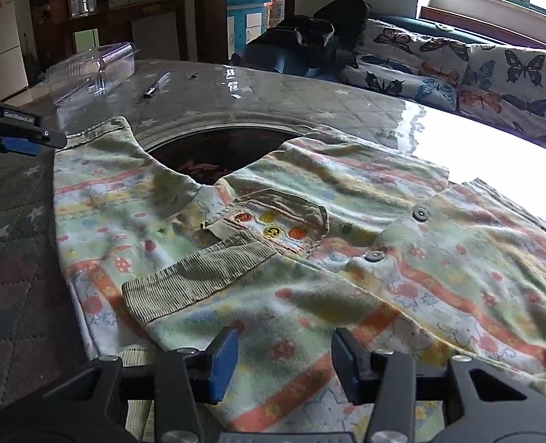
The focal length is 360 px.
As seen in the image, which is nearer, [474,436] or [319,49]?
[474,436]

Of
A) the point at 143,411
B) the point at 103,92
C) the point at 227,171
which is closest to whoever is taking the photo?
the point at 143,411

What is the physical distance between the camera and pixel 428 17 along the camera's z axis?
177.5 centimetres

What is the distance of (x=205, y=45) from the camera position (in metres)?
2.567

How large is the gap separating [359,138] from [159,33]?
9.450ft

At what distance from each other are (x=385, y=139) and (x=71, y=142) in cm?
39.0

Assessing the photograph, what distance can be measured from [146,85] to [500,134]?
0.597 metres

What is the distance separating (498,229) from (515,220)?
3.3 cm

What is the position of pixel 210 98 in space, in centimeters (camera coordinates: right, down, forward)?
(-9.3, -18.6, 50.7)

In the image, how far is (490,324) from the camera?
18.5cm

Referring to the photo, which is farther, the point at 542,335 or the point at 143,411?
the point at 542,335

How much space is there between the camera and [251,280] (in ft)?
0.682

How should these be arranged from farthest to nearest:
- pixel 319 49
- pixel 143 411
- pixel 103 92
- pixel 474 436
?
pixel 319 49 → pixel 103 92 → pixel 143 411 → pixel 474 436

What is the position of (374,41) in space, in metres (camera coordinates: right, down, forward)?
(0.527, -0.972, 1.669)

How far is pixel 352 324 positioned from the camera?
0.176m

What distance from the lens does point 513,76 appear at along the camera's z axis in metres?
1.347

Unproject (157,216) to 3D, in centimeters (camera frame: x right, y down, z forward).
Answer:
(-9.3, -0.5, 27.7)

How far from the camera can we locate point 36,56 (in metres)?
3.610

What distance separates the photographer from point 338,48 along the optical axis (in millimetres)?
1692

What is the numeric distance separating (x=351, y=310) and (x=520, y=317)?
4.87 inches

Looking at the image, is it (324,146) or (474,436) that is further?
(324,146)

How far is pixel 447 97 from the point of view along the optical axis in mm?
1475

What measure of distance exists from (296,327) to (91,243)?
0.174 meters
